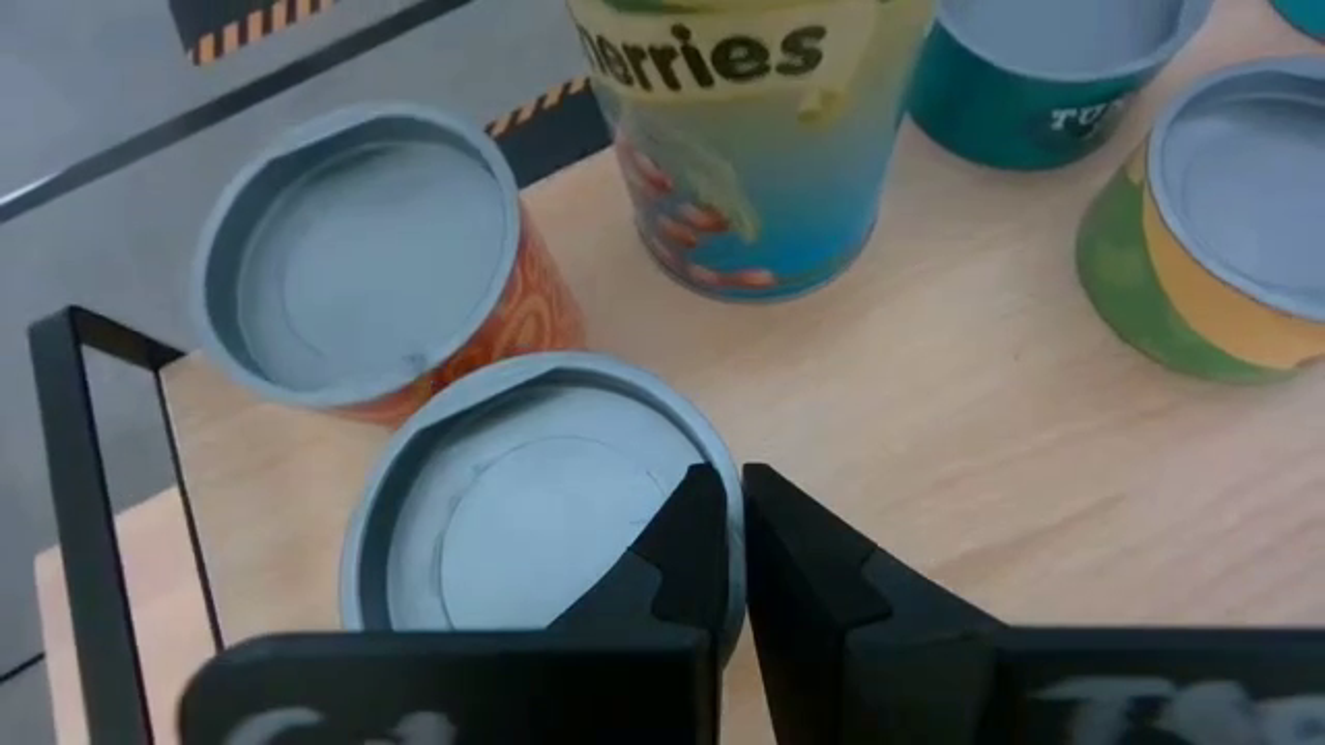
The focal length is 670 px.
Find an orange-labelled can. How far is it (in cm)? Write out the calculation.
Location: (373, 261)
Endpoints: (249, 386), (464, 118)
Apparent size = sqrt((464 - 249)**2 + (386 - 118)**2) = 344 px
Physical size ~ 6.3 cm
Depth = focal length * physical size / apparent size = 670 * 6.3 / 344 = 12.3 cm
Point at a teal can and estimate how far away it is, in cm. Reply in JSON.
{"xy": [1046, 75], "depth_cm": 14.8}
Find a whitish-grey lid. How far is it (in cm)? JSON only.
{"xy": [535, 526], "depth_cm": 11.0}
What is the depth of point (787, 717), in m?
0.079
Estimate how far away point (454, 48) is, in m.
1.449
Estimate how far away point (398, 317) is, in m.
0.124
